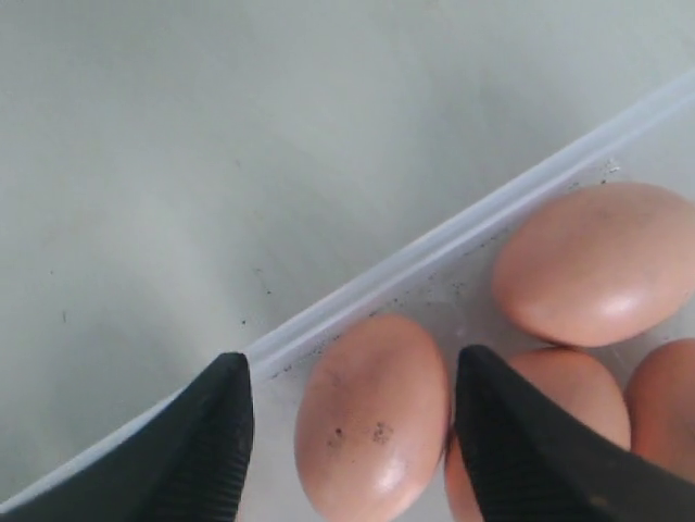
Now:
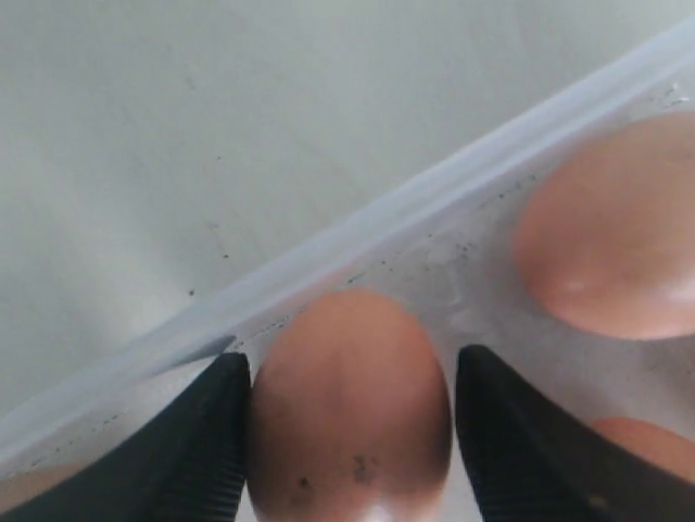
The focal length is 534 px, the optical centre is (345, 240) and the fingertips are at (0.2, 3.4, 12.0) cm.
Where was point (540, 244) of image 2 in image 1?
[508, 279]
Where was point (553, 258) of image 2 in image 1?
[521, 290]
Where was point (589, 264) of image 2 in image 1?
[546, 293]
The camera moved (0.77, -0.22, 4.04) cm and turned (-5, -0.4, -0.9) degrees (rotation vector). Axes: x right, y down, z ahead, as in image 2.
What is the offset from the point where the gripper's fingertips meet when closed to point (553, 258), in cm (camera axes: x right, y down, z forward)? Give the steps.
In image 1: (521, 290)
Lens distortion: small
Corrected for the turn = (521, 290) rotated by (5, 0.4, 0.9) degrees = (524, 246)
Disparity in x = 524 - 553 = -29 px
Pixels from centre = 524 - 345 = 179 px
Depth = (focal length * move right - pixels from centre * move ahead) / disparity = (534 * 0.77 - 179 * 4.04) / (-29) = (411.18 - 723.16) / (-29) = -311.98 / (-29) = 10.8 cm
Right of the camera = (x - centre x) * depth / focal length = (553 - 345) * 10.8 / 534 = 4.2 cm
Down from the camera = (y - centre y) * depth / focal length = (258 - 240) * 10.8 / 534 = 0.4 cm
From the fingertips = (right, down, depth) - fingertips = (4.2, 0.4, 10.8) - (0.2, 3.4, 12.0) = (4.0, -3.0, -1.2) cm
Between the fingers? no
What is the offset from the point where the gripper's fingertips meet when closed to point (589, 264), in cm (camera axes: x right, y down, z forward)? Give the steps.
In image 1: (546, 293)
Lens distortion: small
Corrected for the turn = (546, 293) rotated by (5, 0.4, 0.9) degrees = (549, 249)
Disparity in x = 549 - 589 = -40 px
Pixels from centre = 549 - 345 = 204 px
Depth = (focal length * move right - pixels from centre * move ahead) / disparity = (534 * 0.77 - 204 * 4.04) / (-40) = (411.18 - 824.16) / (-40) = -412.98 / (-40) = 10.3 cm
Right of the camera = (x - centre x) * depth / focal length = (589 - 345) * 10.3 / 534 = 4.7 cm
Down from the camera = (y - centre y) * depth / focal length = (264 - 240) * 10.3 / 534 = 0.5 cm
From the fingertips = (right, down, depth) - fingertips = (4.7, 0.5, 10.3) - (0.2, 3.4, 12.0) = (4.5, -2.9, -1.7) cm
Between the fingers? no
